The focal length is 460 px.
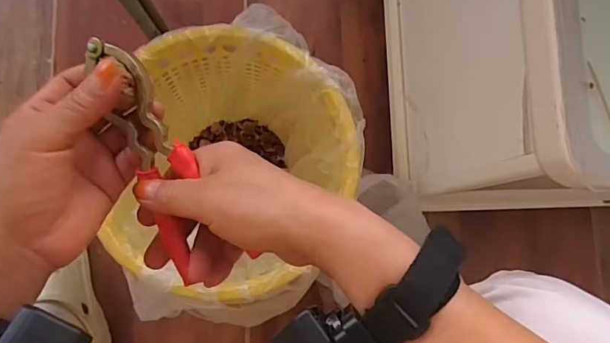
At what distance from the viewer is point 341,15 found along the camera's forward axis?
0.793 m

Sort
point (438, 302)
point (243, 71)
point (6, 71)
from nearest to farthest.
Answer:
point (438, 302) < point (243, 71) < point (6, 71)

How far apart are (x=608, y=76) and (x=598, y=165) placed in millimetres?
63

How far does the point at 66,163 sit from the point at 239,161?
0.093 m

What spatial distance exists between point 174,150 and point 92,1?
0.606m

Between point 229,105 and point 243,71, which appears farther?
point 229,105

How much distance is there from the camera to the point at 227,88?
59.8 cm

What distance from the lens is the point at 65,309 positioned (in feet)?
1.975

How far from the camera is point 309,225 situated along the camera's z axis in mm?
243

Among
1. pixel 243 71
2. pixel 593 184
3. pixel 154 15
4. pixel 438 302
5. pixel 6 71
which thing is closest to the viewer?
pixel 438 302

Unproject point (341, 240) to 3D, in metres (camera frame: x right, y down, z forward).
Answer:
(0.019, 0.036, 0.239)

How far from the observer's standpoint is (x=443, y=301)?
22.6 cm

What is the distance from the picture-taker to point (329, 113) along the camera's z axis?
49.8cm

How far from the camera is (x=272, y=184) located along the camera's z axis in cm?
25.4

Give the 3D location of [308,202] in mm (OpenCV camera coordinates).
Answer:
(2, 17, 248)

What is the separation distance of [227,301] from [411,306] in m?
0.270

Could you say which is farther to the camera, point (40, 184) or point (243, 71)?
point (243, 71)

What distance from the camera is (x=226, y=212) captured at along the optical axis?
24.8 centimetres

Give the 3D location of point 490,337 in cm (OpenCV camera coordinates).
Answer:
(9.0, 8.0, 22.0)

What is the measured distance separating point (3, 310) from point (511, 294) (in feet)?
0.955

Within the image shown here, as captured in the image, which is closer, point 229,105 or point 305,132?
point 305,132

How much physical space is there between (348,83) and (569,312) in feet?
1.021

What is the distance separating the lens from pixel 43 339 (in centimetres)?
21.1
